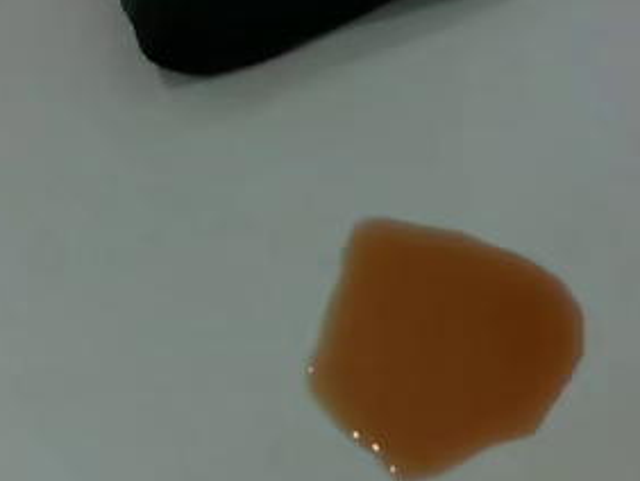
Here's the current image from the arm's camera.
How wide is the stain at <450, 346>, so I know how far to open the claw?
Approximately 4.3 cm.
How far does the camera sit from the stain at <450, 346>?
I'd estimate 24.3 cm.
